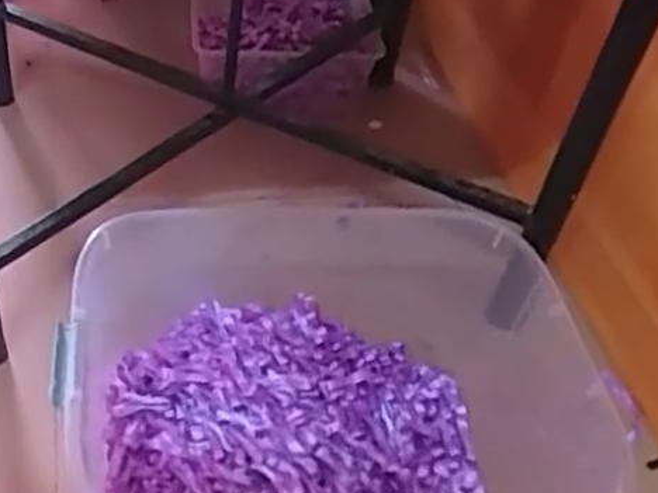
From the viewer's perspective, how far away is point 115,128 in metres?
1.457

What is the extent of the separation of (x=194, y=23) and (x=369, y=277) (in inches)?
22.34

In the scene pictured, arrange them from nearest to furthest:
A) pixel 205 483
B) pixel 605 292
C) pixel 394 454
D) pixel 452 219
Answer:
pixel 205 483 → pixel 394 454 → pixel 452 219 → pixel 605 292

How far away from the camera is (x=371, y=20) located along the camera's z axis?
131.7 centimetres

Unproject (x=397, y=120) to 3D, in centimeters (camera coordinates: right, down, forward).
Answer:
(10.5, -20.6, 142.9)

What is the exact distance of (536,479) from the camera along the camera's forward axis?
3.792ft

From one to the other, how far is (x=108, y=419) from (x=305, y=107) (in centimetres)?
63.7

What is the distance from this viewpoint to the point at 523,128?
4.209ft

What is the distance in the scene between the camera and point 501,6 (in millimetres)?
1510

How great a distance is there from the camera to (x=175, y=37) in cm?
153.9

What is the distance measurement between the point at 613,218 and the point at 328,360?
468 millimetres

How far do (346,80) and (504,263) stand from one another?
0.396 m

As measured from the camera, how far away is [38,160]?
1.463 metres

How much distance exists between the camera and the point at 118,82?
139.7cm

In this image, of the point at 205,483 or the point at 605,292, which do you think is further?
the point at 605,292

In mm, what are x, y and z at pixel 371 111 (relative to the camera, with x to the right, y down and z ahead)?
(66, -222, 1437)

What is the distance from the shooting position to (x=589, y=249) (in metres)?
1.257

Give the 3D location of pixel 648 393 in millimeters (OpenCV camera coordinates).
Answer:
(412, 189, 1302)

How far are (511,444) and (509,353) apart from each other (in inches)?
4.41

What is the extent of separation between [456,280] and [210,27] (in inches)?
23.53

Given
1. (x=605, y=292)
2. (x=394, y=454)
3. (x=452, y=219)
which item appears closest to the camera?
(x=394, y=454)

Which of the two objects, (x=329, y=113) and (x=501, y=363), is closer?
(x=501, y=363)

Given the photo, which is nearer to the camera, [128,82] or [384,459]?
[384,459]
